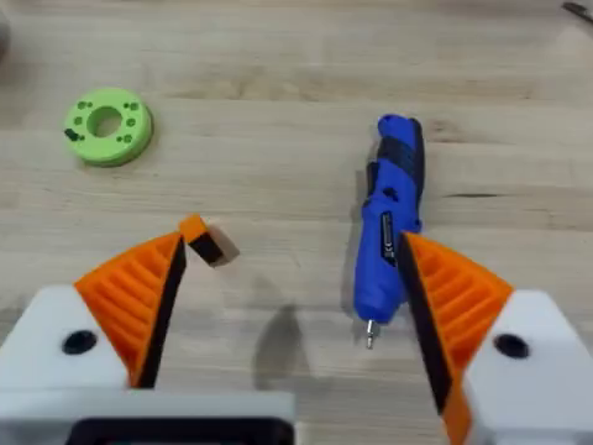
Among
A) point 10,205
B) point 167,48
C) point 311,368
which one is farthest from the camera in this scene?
point 167,48

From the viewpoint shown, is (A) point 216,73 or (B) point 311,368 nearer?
(B) point 311,368

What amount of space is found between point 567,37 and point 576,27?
1.8 centimetres

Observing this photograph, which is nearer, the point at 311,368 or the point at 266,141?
the point at 311,368

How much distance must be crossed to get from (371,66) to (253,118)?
14.5 centimetres

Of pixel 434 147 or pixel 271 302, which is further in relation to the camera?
pixel 434 147

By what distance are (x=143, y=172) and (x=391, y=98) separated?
10.94 inches

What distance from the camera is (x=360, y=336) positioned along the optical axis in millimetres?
421

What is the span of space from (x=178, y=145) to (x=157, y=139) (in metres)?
0.025

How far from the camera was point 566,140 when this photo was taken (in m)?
0.475

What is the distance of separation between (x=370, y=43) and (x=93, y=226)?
36.4 cm

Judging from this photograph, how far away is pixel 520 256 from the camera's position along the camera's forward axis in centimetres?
44.1

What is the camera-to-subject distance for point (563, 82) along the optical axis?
495 mm

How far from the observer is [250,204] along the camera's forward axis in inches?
18.17

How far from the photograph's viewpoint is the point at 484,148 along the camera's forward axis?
1.556 ft

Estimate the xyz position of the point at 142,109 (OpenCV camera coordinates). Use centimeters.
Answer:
(-16.3, -12.0, 47.4)

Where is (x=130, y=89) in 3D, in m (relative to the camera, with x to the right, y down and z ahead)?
(-0.188, -0.151, 0.505)

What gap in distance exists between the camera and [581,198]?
0.456 m

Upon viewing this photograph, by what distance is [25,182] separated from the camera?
18.64 inches

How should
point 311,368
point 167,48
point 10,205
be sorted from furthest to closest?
point 167,48
point 10,205
point 311,368

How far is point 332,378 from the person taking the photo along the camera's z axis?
1.348 ft

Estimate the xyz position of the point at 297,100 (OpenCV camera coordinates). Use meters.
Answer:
(0.000, -0.134, 0.496)

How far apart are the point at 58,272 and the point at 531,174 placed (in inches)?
19.13
